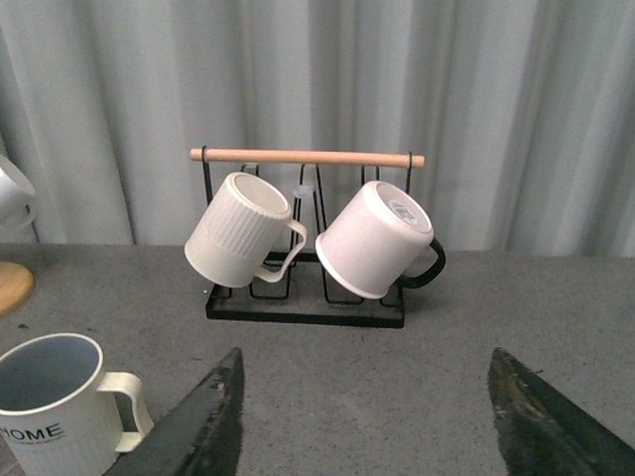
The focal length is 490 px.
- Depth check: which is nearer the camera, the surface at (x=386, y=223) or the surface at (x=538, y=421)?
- The surface at (x=538, y=421)
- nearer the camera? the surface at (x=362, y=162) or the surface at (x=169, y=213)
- The surface at (x=362, y=162)
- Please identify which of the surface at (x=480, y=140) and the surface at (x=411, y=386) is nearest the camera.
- The surface at (x=411, y=386)
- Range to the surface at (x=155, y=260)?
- 66.8 cm
